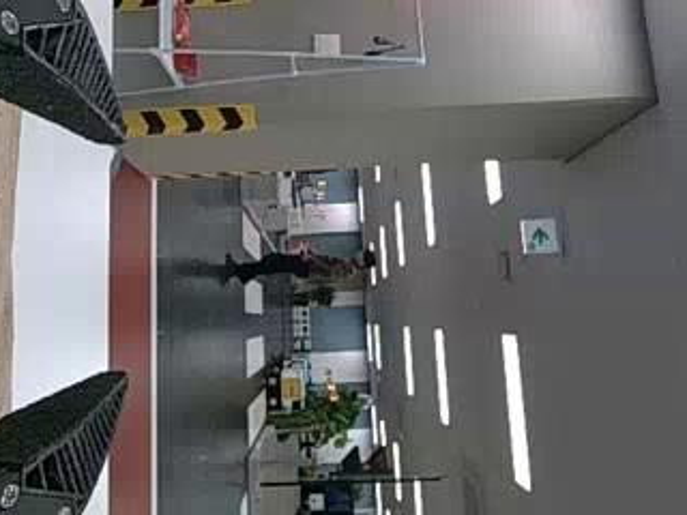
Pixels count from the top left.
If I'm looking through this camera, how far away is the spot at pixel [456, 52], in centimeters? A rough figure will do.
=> 226 cm, roughly.
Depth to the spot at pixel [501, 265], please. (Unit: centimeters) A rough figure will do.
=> 422 cm or so.
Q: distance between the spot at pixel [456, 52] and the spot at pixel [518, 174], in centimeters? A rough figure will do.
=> Looks like 180 cm.
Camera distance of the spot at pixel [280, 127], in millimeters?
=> Maybe 2280 mm.
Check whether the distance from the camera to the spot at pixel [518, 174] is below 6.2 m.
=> Yes.
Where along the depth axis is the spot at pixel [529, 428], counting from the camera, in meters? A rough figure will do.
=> I'd say 3.85 m.
